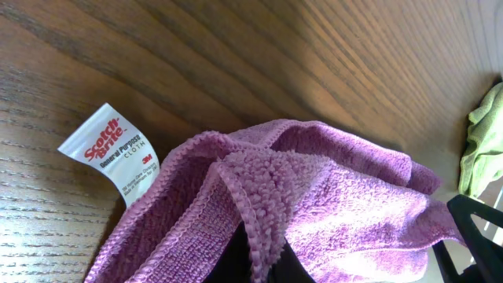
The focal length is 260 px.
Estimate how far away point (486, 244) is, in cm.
16.7
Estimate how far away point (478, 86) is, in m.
0.326
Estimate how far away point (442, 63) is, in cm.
24.4
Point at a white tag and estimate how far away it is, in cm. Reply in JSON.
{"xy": [107, 144], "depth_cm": 9.4}
